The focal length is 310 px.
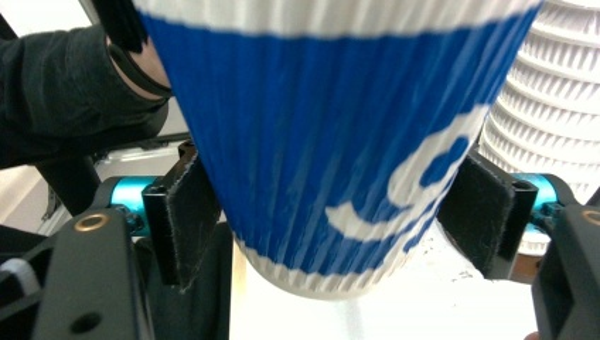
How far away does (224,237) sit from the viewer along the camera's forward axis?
1.231 feet

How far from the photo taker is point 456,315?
0.664ft

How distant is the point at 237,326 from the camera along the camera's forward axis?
0.710 feet

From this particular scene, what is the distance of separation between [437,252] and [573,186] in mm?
99

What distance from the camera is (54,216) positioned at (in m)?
1.27

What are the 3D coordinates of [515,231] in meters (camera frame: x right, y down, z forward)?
(0.051, 0.015, 0.072)

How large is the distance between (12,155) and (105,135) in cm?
8.0

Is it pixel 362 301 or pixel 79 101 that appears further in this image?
pixel 79 101

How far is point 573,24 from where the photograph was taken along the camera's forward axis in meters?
0.13

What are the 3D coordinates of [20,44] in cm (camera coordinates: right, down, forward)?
(-22.4, -10.0, 24.5)

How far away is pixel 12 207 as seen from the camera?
1321 millimetres

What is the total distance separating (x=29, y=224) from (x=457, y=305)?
1.60 meters

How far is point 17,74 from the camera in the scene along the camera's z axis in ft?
0.82

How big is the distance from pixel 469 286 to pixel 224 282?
233mm

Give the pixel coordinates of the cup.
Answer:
[333, 142]

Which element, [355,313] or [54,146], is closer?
[355,313]

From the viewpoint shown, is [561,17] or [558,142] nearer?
[561,17]

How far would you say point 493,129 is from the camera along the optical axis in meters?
0.19
